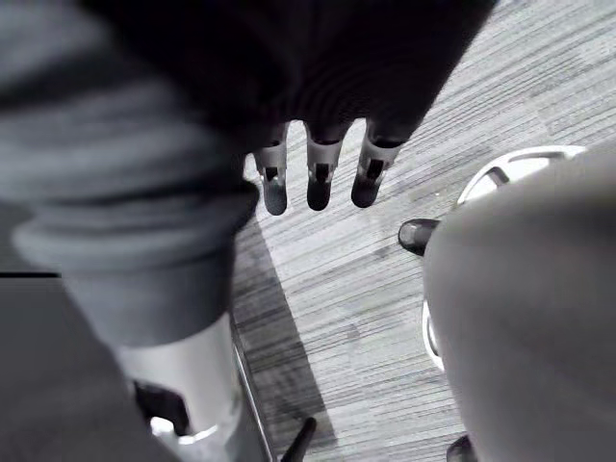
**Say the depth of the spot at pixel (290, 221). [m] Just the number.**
0.638

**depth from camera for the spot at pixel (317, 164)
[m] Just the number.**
0.144

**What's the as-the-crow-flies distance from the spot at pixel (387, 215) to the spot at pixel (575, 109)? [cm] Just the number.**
34.1

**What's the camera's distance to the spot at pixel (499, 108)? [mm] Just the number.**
506

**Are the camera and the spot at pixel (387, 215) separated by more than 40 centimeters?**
Yes.

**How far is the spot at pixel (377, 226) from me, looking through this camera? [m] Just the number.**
0.577

